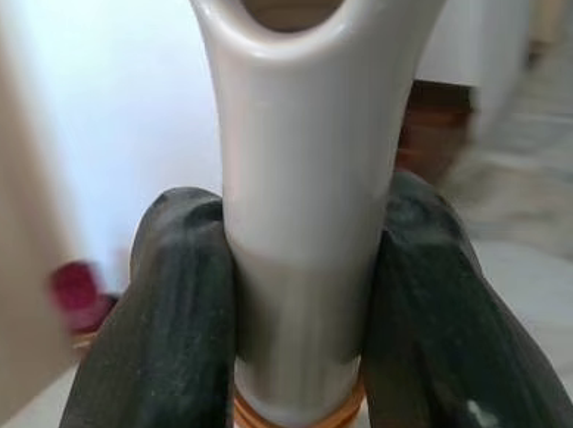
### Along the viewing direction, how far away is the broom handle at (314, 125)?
About 65 millimeters.

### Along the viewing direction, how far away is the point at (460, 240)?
About 81 millimeters.

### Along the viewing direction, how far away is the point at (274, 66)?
About 62 millimeters.

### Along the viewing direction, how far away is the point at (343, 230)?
About 73 millimeters.

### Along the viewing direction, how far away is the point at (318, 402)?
About 93 millimeters.

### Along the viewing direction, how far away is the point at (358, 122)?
About 66 millimeters.

